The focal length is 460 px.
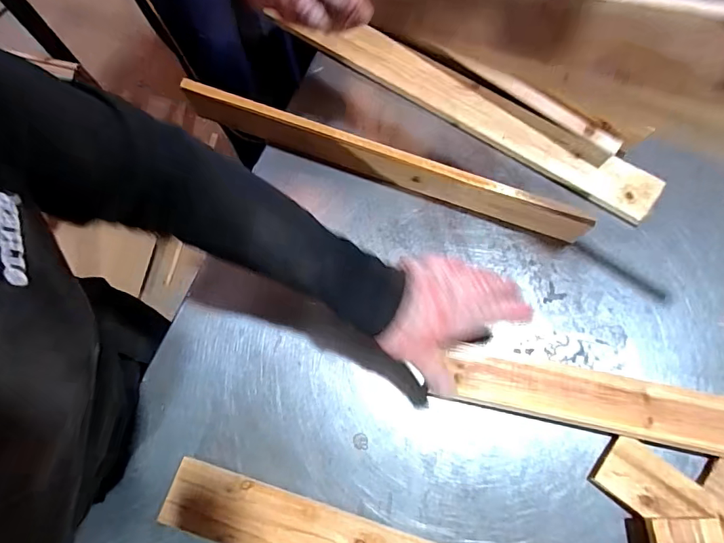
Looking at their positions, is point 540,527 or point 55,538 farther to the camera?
point 540,527

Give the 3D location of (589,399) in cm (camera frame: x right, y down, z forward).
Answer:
(23.1, 13.0, 46.8)

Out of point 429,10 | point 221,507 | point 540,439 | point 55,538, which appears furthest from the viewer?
point 540,439

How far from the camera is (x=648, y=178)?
53.9 cm

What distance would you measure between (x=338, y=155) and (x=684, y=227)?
1.379ft

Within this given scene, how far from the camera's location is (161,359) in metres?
0.506

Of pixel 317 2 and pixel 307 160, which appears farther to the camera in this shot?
pixel 307 160

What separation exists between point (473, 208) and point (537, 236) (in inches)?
3.24

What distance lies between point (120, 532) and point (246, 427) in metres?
0.157

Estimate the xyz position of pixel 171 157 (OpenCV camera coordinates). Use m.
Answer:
(-0.131, -0.079, 0.318)

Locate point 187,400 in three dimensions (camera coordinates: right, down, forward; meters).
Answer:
(-0.188, 0.139, 0.497)

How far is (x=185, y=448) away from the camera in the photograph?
0.481 m

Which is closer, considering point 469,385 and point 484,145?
point 469,385

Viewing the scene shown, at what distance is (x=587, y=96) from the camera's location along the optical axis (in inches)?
14.78

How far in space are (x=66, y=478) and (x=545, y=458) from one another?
429 millimetres

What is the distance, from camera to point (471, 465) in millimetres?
477

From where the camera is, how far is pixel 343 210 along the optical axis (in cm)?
56.1

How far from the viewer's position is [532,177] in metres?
0.567

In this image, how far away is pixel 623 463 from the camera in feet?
1.495

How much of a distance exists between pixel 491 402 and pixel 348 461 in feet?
0.526

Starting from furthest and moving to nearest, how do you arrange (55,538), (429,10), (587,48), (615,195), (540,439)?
1. (615,195)
2. (540,439)
3. (429,10)
4. (587,48)
5. (55,538)

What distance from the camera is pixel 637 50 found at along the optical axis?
1.049 feet

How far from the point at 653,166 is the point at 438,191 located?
0.881 feet
